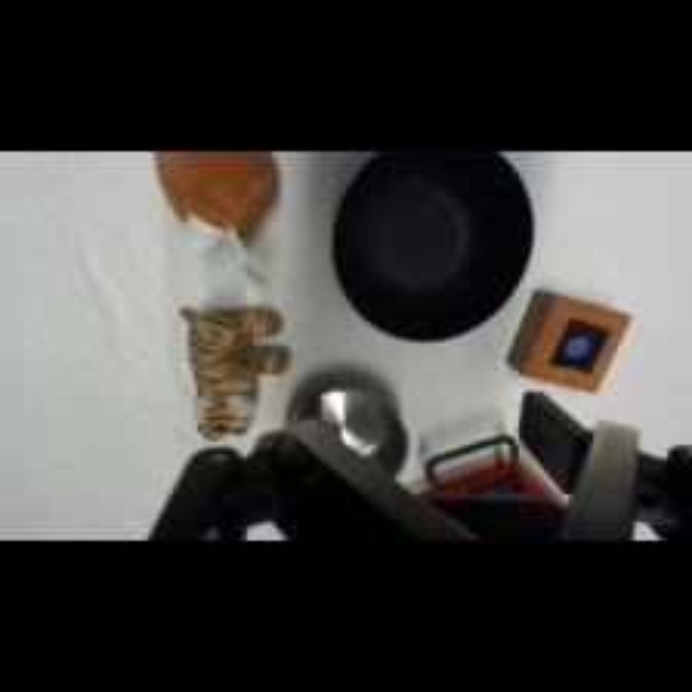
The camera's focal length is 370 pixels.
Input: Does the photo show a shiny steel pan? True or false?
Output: true
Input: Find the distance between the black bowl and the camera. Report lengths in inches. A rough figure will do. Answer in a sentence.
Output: The black bowl is at a depth of 15 in.
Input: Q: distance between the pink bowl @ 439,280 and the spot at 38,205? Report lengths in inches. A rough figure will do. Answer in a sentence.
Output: I can't find the pink bowl in this picture.
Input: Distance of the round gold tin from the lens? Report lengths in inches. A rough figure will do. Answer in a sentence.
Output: This image doesn't seem to have a round gold tin in it.
